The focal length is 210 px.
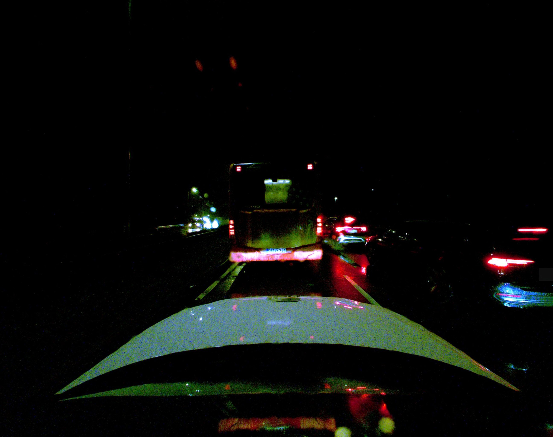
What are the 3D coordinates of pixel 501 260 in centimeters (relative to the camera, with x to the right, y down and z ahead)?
(304, 58, 284)

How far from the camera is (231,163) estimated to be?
17.8 ft

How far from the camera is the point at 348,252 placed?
8.91 meters

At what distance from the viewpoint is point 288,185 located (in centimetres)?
549

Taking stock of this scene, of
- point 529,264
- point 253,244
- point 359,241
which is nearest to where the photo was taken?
point 529,264

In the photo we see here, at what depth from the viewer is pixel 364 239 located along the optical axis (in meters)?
10.00

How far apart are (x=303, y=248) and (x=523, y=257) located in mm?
3805

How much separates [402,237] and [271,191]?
341 centimetres

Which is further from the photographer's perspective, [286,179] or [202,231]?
[202,231]

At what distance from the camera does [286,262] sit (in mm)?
5419

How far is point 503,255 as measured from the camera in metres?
2.85

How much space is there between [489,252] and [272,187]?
4272mm

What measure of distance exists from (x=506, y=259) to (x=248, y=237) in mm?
4741

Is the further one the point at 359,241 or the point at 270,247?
the point at 359,241

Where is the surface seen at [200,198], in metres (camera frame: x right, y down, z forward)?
(-25.17, -5.91, 65.48)

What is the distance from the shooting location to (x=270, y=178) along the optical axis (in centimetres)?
546

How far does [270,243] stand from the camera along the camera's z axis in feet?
17.9

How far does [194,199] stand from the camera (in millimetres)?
53702

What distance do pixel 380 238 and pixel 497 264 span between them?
3.13 meters

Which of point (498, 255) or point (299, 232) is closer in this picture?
point (498, 255)

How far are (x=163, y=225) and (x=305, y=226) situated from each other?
30.3 metres

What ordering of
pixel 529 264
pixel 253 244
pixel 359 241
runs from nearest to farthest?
pixel 529 264 < pixel 253 244 < pixel 359 241

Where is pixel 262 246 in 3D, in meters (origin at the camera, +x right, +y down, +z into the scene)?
(-0.47, 0.77, 5.48)
